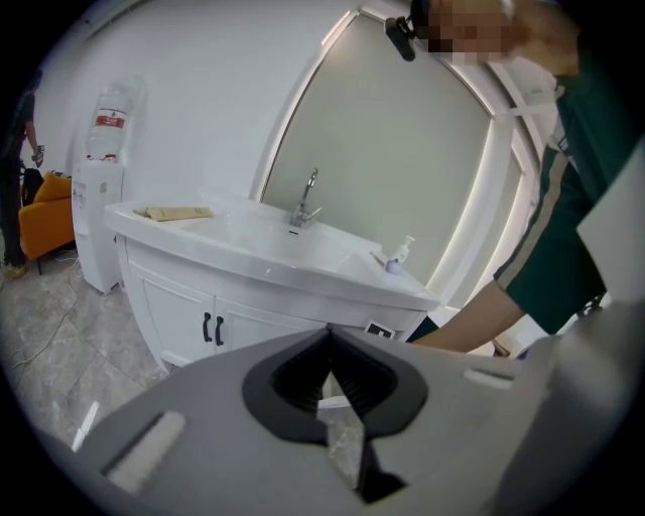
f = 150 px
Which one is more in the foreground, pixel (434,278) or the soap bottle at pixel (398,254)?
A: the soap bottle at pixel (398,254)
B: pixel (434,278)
A
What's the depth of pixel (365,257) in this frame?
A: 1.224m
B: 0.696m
B
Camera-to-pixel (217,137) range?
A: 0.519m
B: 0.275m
A
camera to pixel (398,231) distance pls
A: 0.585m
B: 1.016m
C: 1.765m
B
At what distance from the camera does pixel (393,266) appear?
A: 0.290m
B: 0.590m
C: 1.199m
B
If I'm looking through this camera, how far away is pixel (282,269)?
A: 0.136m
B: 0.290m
B
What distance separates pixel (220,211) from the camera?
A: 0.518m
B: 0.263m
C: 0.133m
A
